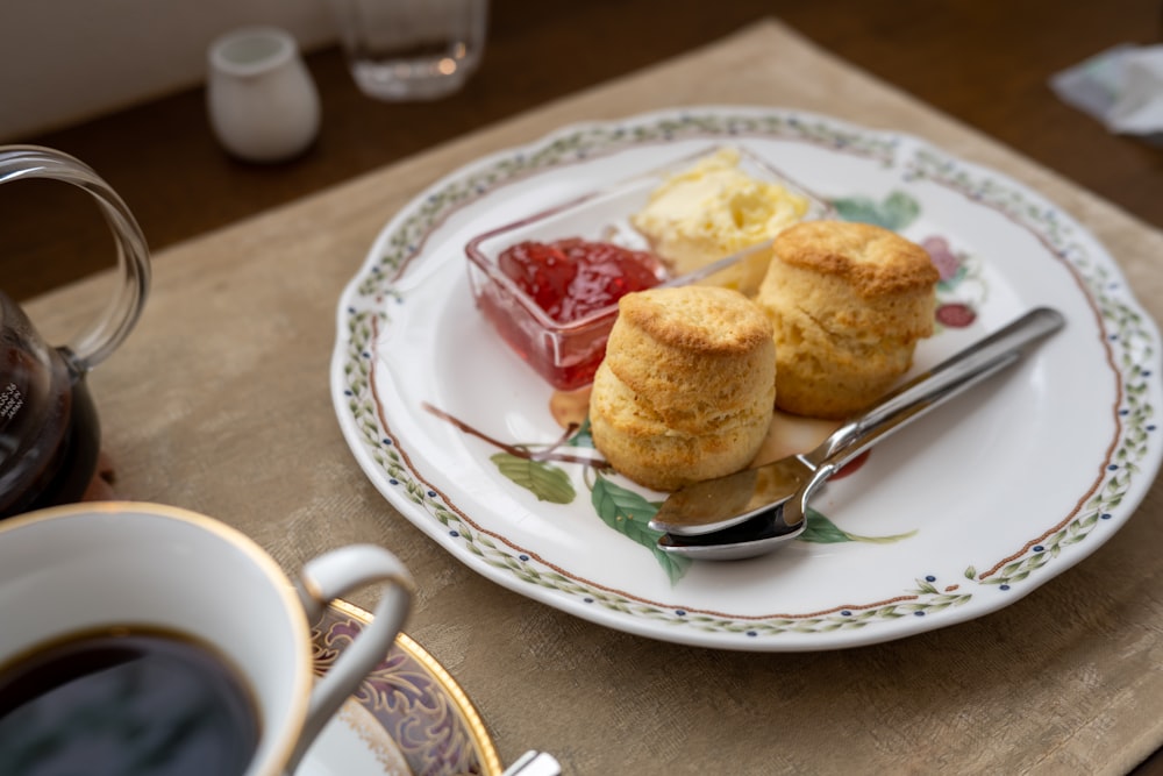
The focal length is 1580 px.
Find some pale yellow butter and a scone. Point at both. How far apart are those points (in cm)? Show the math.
Pale yellow butter: at (716, 219), depth ≈ 49.4 cm
Scone: at (683, 386), depth ≈ 42.1 cm
Offset across the image ≈ 5.4 cm
Depth offset = 49.4 - 42.1 = 7.3 cm
Straight-line distance = √(offset across the image² + depth offset²) = √(5.4² + 7.3²) = 9.1 cm
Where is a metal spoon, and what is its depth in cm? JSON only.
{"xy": [797, 478], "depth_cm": 42.9}
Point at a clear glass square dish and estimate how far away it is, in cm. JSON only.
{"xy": [598, 226], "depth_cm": 51.8}
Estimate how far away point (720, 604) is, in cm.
39.8
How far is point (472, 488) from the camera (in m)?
0.43
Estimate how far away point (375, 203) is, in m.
0.55
